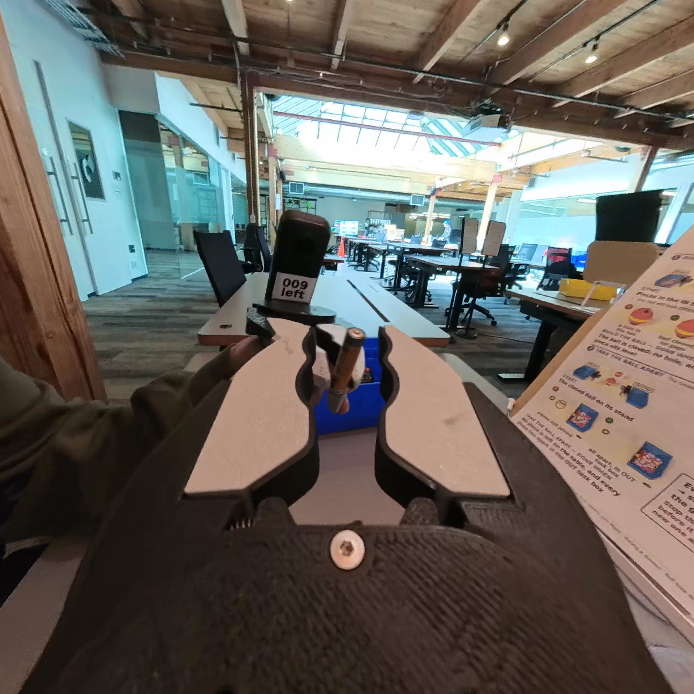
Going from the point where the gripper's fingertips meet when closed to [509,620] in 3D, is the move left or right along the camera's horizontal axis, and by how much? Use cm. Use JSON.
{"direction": "right", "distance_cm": 2.3}

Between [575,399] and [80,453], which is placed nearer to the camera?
[80,453]

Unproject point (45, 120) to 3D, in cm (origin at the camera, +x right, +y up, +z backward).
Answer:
(-317.9, 239.1, -306.9)

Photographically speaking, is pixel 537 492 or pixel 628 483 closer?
pixel 537 492

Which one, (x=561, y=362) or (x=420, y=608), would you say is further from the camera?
(x=561, y=362)

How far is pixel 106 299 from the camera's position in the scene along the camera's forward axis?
373.3 centimetres

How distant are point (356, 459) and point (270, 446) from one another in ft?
1.396

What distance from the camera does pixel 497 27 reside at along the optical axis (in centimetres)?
355.3

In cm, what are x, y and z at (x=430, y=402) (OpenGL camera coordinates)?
(2.5, -1.6, -8.6)

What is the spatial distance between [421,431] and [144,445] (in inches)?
12.93

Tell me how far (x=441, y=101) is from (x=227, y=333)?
565.2 cm

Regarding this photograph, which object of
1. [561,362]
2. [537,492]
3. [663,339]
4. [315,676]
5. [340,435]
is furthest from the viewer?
[340,435]

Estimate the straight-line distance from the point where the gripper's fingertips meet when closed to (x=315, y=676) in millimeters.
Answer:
118

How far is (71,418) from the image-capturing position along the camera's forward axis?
0.316 meters

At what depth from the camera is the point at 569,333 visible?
230.8cm

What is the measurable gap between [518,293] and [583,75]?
486.6 centimetres

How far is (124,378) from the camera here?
2.015 m

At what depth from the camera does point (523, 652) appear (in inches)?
1.56

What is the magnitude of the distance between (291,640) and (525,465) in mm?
58

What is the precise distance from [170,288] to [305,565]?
5.293 meters

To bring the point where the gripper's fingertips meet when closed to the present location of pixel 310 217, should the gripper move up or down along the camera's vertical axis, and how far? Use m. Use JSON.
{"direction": "up", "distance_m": 0.102}

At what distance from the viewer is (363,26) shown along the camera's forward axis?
369.3cm

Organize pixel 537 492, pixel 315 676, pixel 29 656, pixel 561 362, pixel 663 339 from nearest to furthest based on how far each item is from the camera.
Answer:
pixel 315 676, pixel 537 492, pixel 29 656, pixel 663 339, pixel 561 362

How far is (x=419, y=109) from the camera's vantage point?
4.580 metres

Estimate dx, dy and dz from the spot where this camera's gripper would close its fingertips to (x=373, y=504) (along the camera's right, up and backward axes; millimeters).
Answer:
(36, -220, -246)

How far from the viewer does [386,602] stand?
0.044 meters

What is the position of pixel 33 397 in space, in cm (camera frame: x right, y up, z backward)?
(-33.2, -5.4, -30.8)
